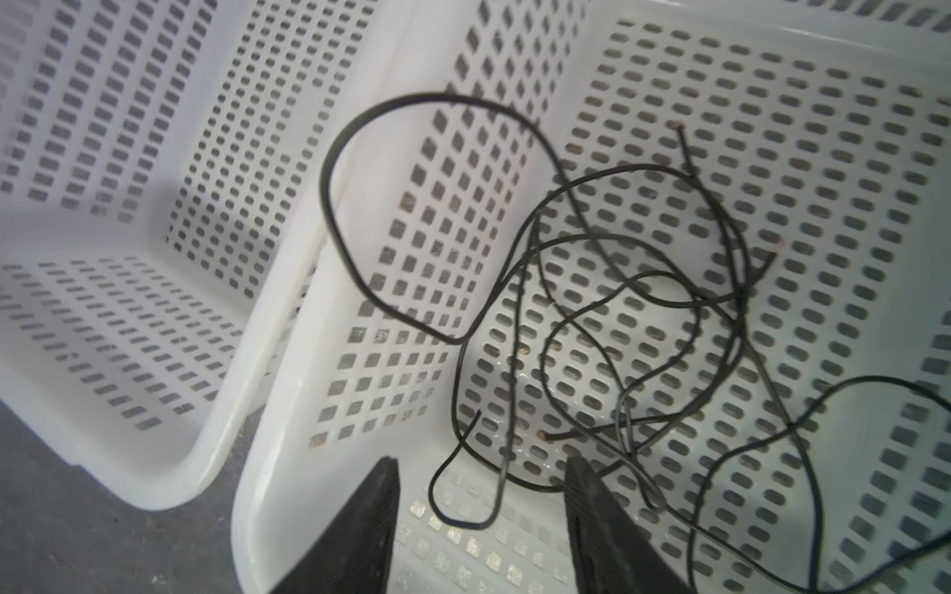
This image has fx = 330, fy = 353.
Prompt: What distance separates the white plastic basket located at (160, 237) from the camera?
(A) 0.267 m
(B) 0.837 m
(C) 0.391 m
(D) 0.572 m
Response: A

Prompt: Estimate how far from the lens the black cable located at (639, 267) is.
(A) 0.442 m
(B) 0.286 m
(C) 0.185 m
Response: C

